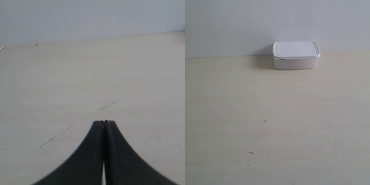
Q1. From the camera, how far is pixel (127, 151)? No need to be exact. Spell it out.
A1. eight centimetres

Q2. Is the table seen at (97, 77) out past 30 centimetres from the camera? Reply YES or NO.
A2. YES

Q3. Say the depth of pixel (13, 160). No need to be exact. Spell it out.
A3. thirty-two centimetres

Q4. From where this photo was taken, how far away is pixel (151, 16)? No need to be exact. Spell it out.
A4. sixty-one centimetres

Q5. Depth to pixel (156, 141), please. No need to be exact. Spell it out.
A5. thirty-one centimetres

Q6. Depth to pixel (22, 148), please. No need to be exact. Spell it out.
A6. thirty-three centimetres

Q7. What's the distance to pixel (110, 59) from the camera position? No need to be exact. Spell it out.
A7. fifty-four centimetres

